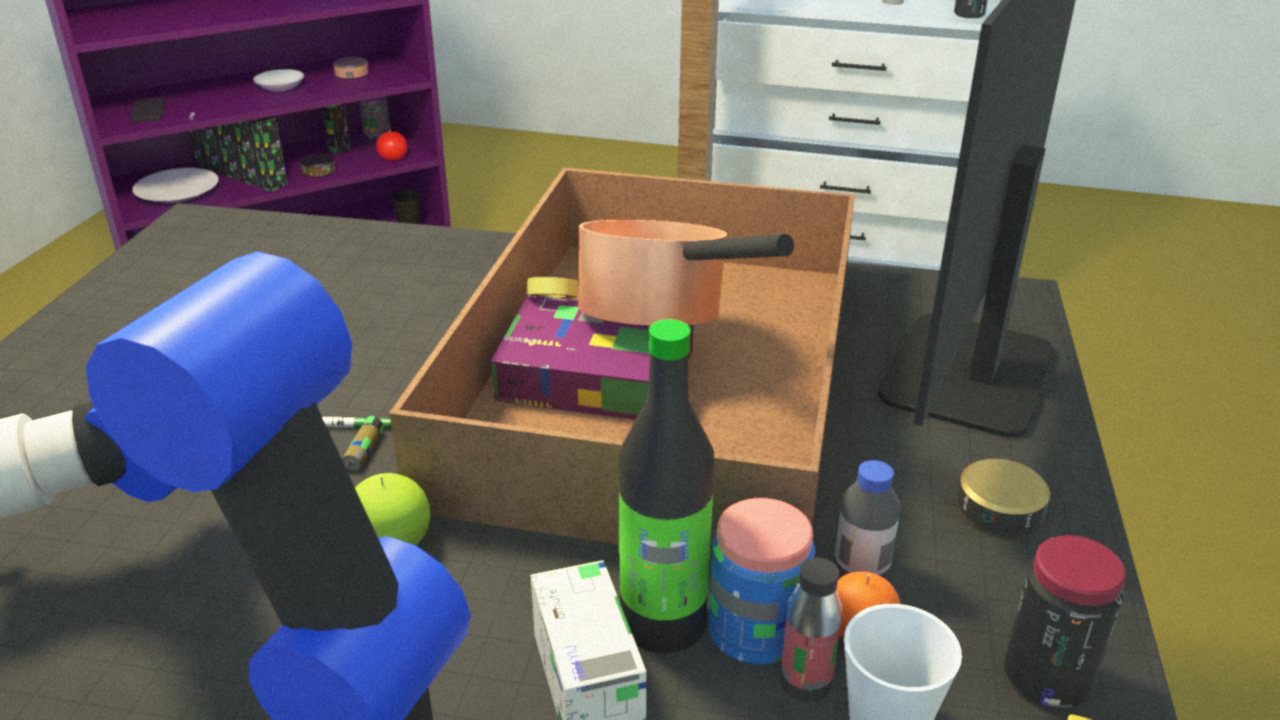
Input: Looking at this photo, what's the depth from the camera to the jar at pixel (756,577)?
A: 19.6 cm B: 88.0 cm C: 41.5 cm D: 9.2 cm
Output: B
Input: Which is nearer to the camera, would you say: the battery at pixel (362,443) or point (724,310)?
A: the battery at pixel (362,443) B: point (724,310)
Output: A
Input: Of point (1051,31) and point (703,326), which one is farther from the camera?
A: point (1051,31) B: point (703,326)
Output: B
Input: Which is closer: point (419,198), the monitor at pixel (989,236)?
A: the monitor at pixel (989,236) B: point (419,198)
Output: A
